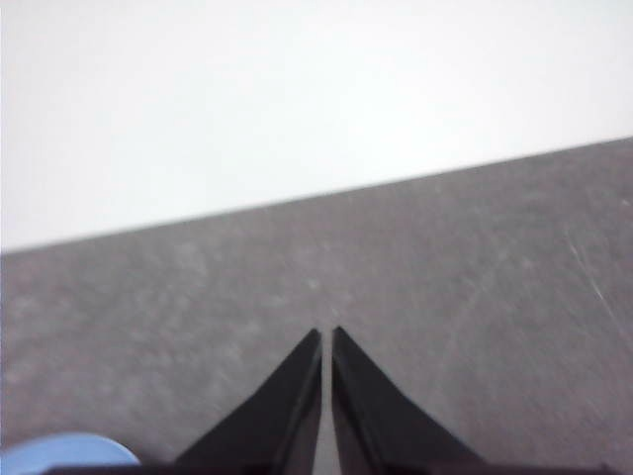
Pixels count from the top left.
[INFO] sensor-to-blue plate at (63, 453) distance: 334 millimeters
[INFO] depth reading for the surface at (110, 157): 730 millimeters
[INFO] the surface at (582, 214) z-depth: 536 millimeters
